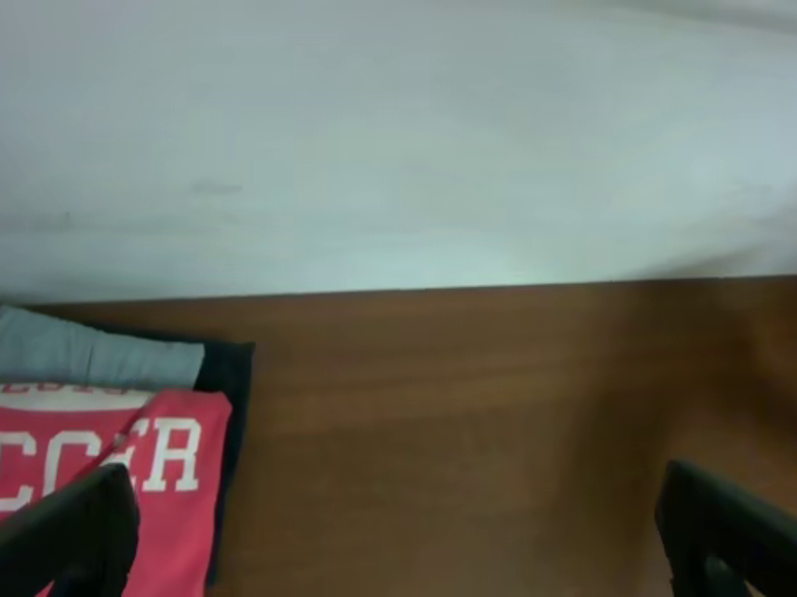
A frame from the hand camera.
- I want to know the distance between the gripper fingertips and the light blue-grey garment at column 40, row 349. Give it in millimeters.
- Estimated at 402 mm.
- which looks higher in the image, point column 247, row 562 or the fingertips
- In the image, the fingertips appear higher than point column 247, row 562.
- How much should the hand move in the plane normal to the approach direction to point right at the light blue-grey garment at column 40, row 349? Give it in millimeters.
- You'd move 267 mm left and 136 mm down.
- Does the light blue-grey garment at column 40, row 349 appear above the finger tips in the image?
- Yes.
